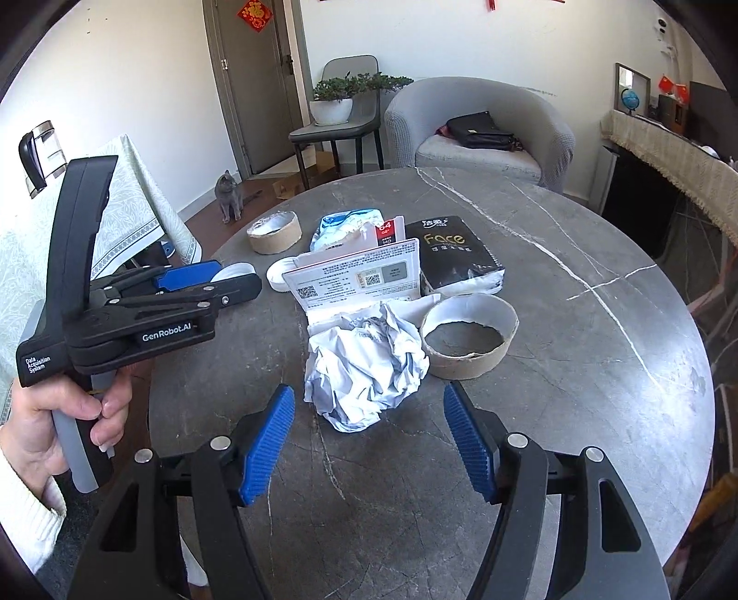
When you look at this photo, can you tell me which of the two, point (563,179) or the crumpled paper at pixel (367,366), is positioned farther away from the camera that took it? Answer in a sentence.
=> Measured from the camera, the farther of point (563,179) and the crumpled paper at pixel (367,366) is point (563,179).
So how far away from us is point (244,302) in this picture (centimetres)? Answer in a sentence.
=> The distance between the lens and point (244,302) is 19.7 cm.
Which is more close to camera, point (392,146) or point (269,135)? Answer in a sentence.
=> Between point (392,146) and point (269,135), the one that comes first in depth is point (392,146).
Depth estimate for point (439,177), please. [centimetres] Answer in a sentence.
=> In camera coordinates, point (439,177) has a depth of 32.8 cm.
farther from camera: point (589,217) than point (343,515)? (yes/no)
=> yes
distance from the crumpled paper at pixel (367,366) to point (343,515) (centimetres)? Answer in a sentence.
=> The direct distance between the crumpled paper at pixel (367,366) and point (343,515) works out to 6.8 cm.
